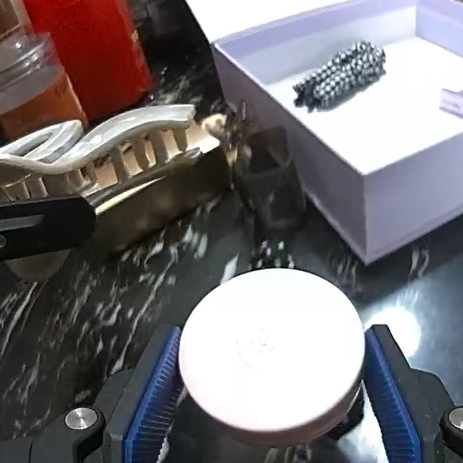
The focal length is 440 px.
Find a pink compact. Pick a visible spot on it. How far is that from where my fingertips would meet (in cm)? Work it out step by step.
Where the fingertips would meet: pixel (277, 337), depth ~ 12.9 cm
Pink compact: pixel (272, 365), depth ~ 10.5 cm
Ahead = object depth - fingertip depth = 10.5 - 12.9 = -2.4 cm
Right of the fingertips ~ -0.1 cm
Down from the fingertips ~ 0.0 cm
Total distance = sqrt(ahead**2 + right**2 + down**2) = sqrt((-2.4)**2 + (-0.1)**2 + 0.0**2) = 2.4 cm
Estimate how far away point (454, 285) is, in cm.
21.0
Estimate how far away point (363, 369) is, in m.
0.104
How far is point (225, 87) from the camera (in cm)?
37.2
